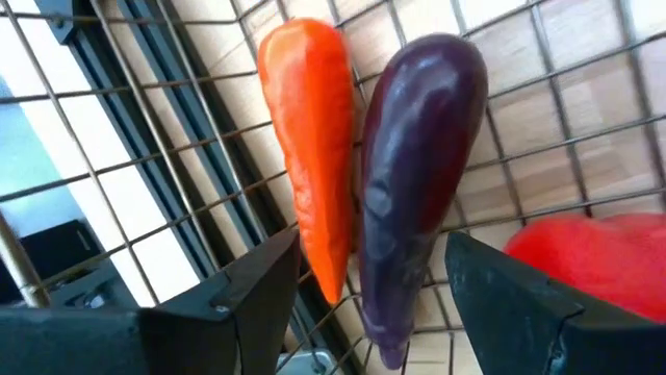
In this image, the depth of the spot at pixel (240,357) is roughly 6.4 centimeters.
Between the spot at pixel (261,99) and the spot at pixel (501,65), the more distant from the lens is the spot at pixel (261,99).
Looking through the camera, the spot at pixel (234,301) is about 6.4 centimeters away.
The estimated distance from the spot at pixel (501,65) to the spot at pixel (328,172) is 8.7 centimeters.
The spot at pixel (328,172) sits 13.2 centimeters from the camera.
Measured point to point, the spot at pixel (303,131) and the spot at pixel (261,99) are 8.3 centimeters apart.
